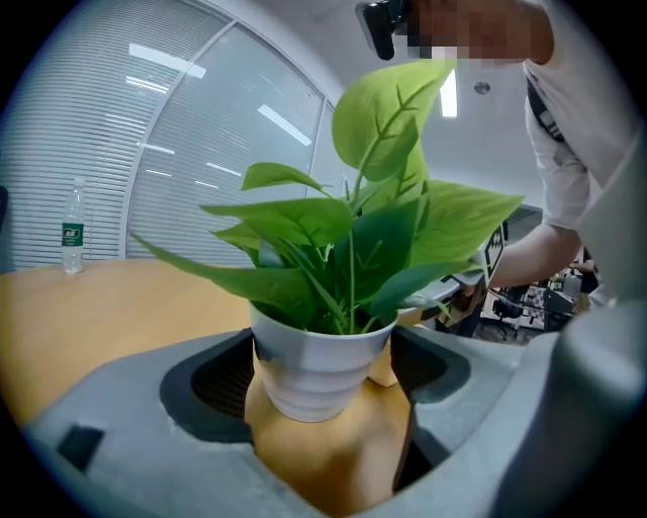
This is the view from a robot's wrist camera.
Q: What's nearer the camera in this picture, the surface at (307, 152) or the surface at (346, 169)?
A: The surface at (307, 152)
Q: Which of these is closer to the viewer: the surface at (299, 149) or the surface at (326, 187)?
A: The surface at (299, 149)
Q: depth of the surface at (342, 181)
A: About 1.61 m
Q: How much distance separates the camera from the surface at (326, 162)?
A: About 1.34 m
